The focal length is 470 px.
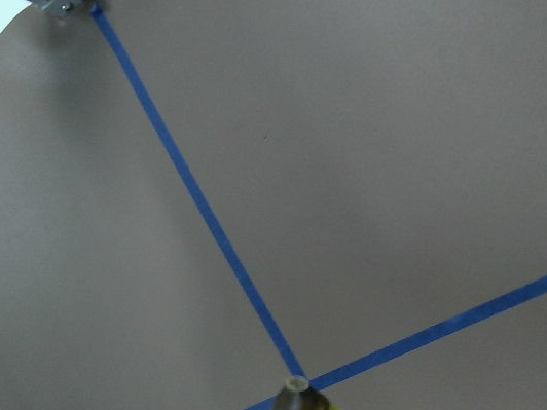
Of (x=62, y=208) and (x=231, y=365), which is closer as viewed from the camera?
(x=231, y=365)

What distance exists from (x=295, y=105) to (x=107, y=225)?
0.195m

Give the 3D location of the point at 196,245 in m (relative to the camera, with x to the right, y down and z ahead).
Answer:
(-0.063, 0.033, 0.389)

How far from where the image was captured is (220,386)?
1.275 feet

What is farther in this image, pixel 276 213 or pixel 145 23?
pixel 145 23

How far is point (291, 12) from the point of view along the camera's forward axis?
356 mm

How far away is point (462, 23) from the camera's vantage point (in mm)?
320

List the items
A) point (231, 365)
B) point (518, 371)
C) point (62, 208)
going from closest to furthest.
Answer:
point (518, 371)
point (231, 365)
point (62, 208)

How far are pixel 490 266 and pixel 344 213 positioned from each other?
0.346ft

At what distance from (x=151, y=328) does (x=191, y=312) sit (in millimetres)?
42

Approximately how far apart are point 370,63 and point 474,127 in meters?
0.085

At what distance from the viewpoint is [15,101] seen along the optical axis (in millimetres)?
438

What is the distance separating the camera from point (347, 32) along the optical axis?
0.344 m

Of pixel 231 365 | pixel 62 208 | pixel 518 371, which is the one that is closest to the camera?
pixel 518 371

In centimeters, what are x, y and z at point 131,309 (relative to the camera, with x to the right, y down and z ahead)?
(-12.4, 9.1, 41.2)

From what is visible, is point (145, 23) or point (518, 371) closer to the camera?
point (518, 371)

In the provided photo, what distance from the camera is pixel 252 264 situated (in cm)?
37.5

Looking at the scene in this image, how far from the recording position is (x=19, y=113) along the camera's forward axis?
17.24 inches

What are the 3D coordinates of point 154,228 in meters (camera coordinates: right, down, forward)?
(-0.100, 0.020, 0.401)

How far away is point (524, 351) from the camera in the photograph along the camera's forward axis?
31.8 cm

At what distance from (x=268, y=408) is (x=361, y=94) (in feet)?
0.832

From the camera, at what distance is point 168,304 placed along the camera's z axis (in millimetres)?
400

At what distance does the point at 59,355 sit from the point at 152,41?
0.295 meters
